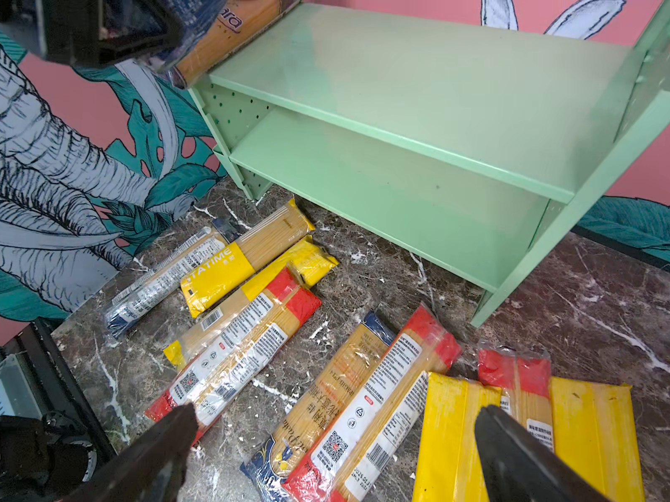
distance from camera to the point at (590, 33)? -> 35.6 cm
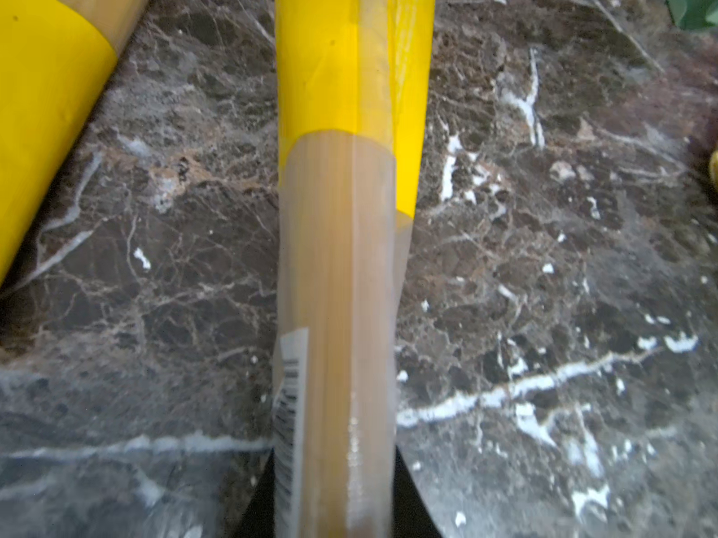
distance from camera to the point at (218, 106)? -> 14.1 cm
